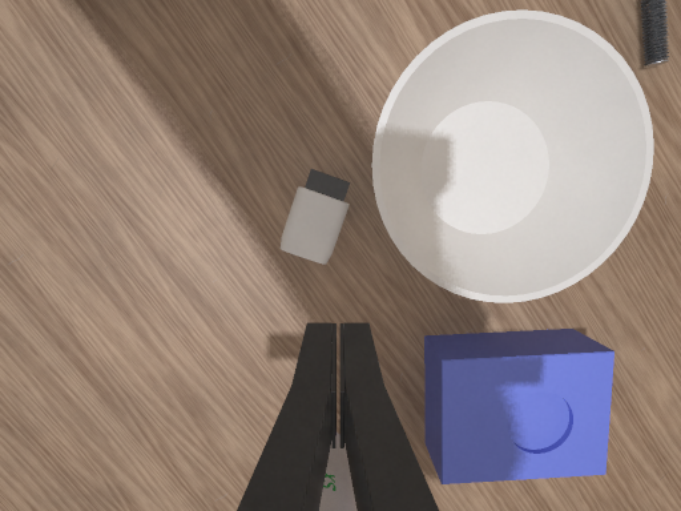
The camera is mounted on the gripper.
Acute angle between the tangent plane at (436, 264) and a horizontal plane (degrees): 52
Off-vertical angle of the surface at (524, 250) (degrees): 39
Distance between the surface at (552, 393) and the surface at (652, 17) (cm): 18.5
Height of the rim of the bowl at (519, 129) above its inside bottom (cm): 3.1
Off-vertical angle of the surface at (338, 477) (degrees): 3
